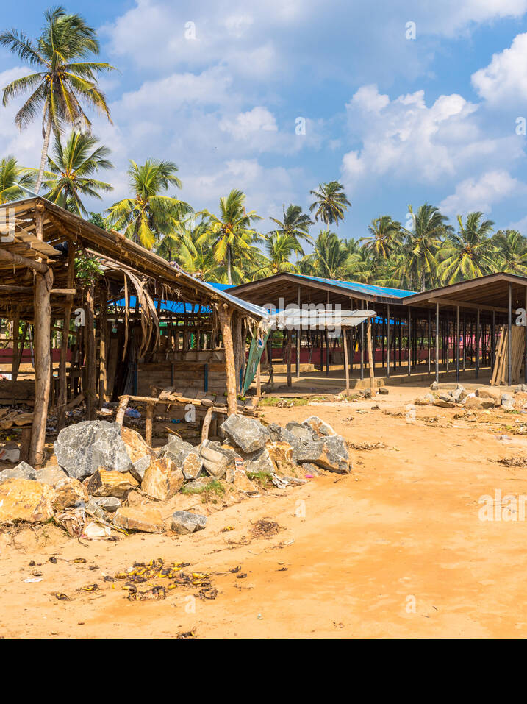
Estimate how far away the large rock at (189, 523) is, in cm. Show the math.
Endpoints: (171, 522), (206, 522)
Real size ≈ 37.7 cm
Size in the image = 206 - 171 = 35 px
Focal length ≈ 580 px
Depth = focal length * real size / size in the image = 580 * 37.7 / 35 = 624.7 cm
